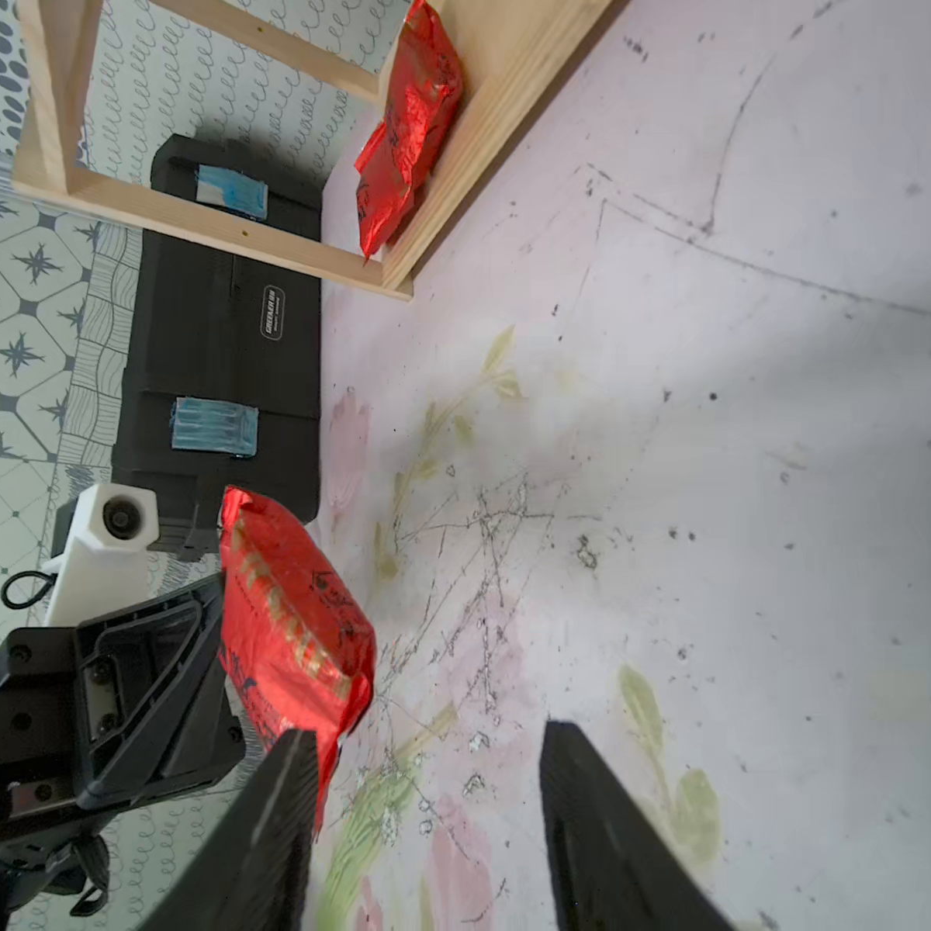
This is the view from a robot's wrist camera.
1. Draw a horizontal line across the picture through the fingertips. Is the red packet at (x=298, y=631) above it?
yes
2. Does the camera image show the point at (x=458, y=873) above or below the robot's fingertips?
below
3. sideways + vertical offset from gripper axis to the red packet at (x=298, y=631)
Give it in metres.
0.037 m left, then 0.021 m down
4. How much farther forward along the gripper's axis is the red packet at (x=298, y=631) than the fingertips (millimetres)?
roughly 50 mm
